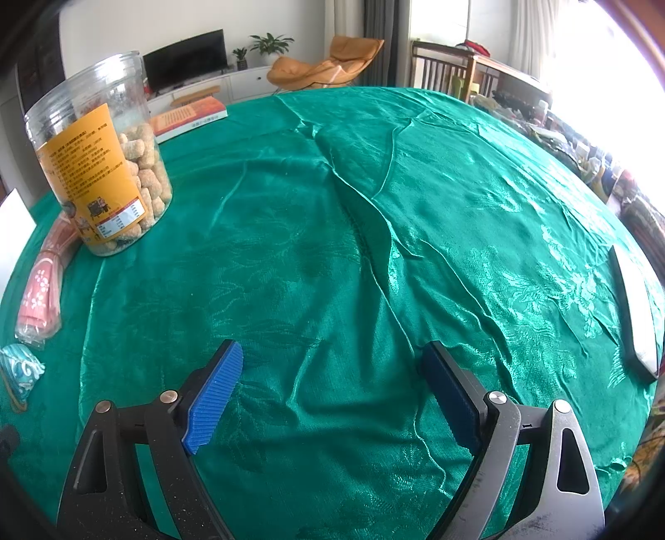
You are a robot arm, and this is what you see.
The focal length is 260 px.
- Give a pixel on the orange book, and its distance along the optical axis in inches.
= (187,116), 11.6in
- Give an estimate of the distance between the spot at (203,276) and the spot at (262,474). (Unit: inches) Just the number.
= 4.0
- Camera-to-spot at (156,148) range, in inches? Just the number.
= 5.8
